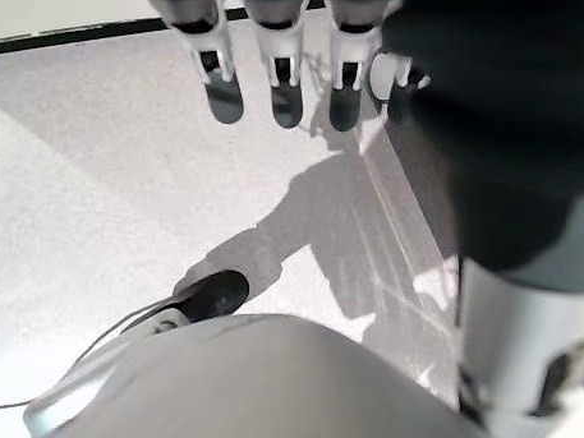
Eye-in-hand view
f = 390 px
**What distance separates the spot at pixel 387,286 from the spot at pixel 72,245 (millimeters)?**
527 mm

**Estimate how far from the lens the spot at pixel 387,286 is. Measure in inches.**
27.7 in

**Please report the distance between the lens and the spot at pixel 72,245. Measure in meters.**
0.633 m

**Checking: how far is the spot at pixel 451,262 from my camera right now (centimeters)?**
74.3 cm

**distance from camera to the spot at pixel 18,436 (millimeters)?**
542 mm

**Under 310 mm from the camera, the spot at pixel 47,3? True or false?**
false

